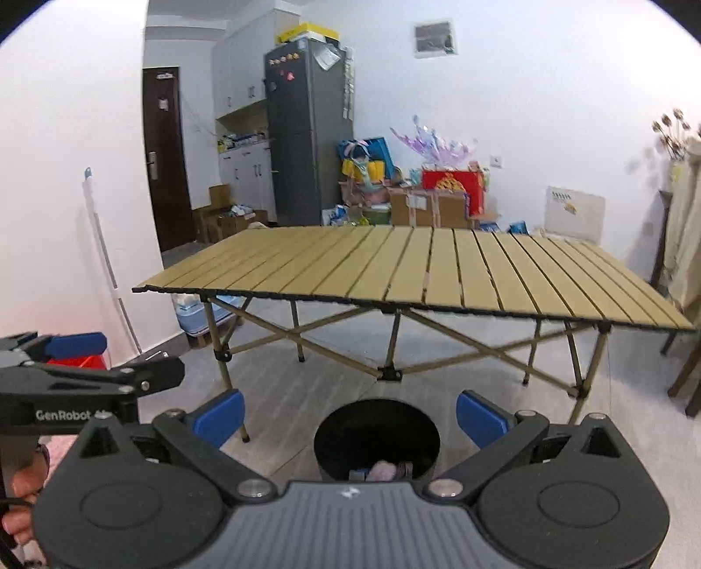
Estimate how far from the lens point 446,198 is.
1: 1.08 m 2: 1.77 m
2
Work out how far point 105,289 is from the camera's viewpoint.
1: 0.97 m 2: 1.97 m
1
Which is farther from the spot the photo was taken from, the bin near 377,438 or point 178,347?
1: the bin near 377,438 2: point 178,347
2
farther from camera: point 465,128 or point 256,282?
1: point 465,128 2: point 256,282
1
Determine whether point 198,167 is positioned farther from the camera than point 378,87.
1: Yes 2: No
1
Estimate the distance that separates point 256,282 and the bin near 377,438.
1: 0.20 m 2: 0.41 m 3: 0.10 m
2
